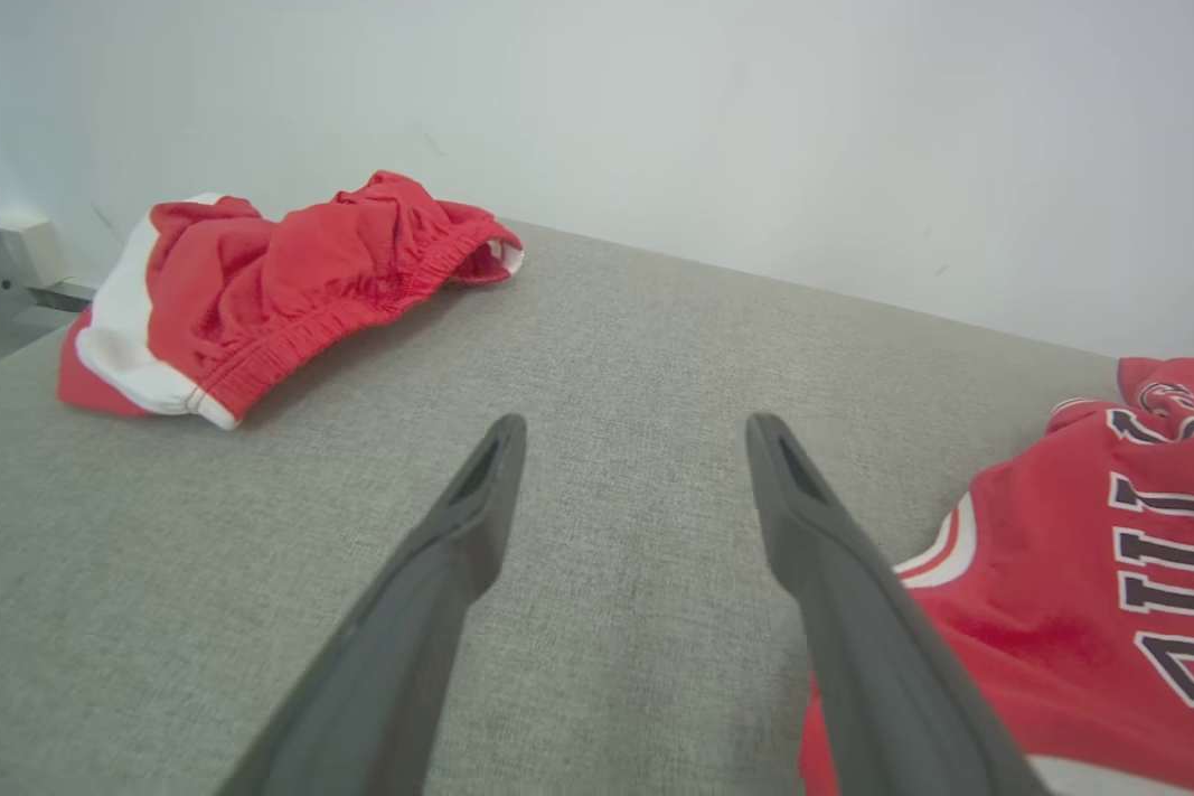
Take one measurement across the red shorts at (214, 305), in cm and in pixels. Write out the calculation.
Physical span ≈ 21.8 cm
Edges: (57, 392), (425, 190)
Span in pixels = √((425 − 57)² + (392 − 190)²) = 420 px
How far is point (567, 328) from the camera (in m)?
0.311
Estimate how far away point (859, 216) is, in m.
0.570
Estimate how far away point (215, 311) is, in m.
0.223
